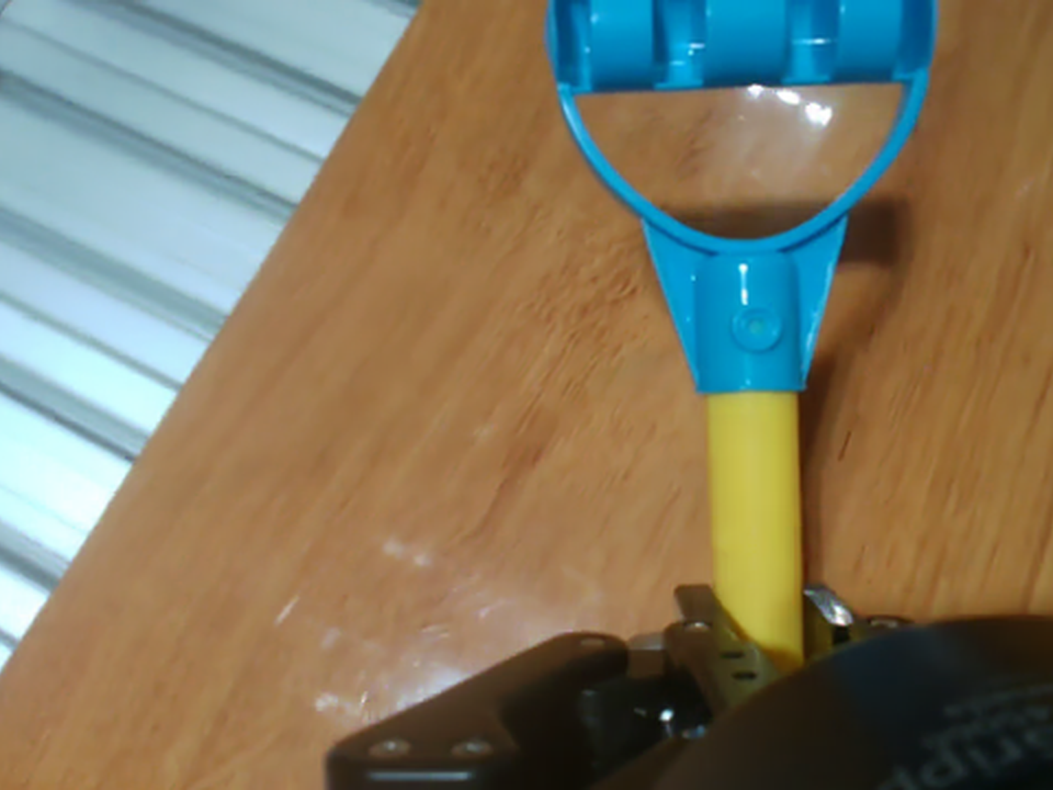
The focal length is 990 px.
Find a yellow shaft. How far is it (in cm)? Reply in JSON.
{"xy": [753, 439], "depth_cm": 16.9}
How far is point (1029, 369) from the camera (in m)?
0.300
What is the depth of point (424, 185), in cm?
32.9
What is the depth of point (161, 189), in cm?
33.6
